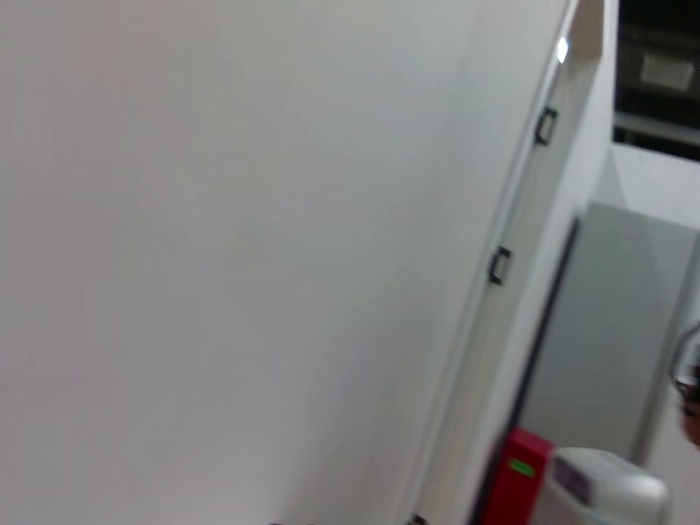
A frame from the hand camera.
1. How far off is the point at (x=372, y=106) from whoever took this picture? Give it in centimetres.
65 cm.
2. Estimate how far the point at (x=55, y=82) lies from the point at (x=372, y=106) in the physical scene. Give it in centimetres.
38 cm.
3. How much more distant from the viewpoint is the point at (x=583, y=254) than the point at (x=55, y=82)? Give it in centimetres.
247 cm.
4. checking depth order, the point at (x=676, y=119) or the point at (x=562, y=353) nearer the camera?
The point at (x=562, y=353).
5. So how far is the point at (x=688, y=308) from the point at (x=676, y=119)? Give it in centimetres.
199 cm.
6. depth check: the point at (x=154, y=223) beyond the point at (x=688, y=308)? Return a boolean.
False
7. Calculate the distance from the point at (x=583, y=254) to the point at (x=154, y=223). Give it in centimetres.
263 cm.
